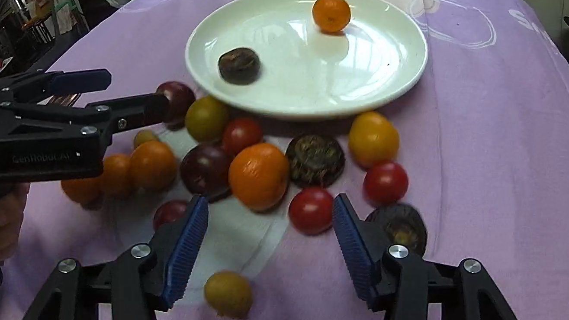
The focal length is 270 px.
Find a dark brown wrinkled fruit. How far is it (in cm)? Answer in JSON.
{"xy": [239, 64], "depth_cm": 24.2}
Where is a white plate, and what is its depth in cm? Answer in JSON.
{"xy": [378, 79], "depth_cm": 24.0}
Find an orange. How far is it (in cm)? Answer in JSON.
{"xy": [330, 13], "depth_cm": 28.4}
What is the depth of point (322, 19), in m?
0.29
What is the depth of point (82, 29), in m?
1.50
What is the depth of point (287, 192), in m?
0.18
